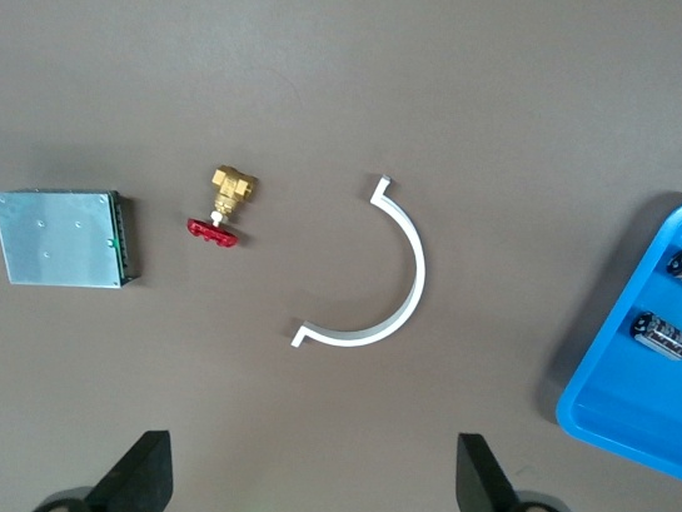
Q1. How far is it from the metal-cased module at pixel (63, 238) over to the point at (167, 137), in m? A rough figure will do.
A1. The distance is about 0.15 meters.

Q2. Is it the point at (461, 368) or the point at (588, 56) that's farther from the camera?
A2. The point at (461, 368) is more distant.

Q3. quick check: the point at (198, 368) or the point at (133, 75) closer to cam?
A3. The point at (133, 75) is closer.

